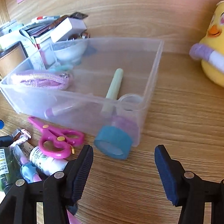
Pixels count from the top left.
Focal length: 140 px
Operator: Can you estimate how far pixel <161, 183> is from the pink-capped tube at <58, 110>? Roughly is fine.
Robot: 15 cm
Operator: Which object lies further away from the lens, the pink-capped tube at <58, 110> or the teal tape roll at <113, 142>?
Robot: the pink-capped tube
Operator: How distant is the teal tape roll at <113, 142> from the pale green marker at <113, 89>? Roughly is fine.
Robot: 11 cm
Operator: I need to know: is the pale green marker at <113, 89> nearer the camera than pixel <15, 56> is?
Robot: yes
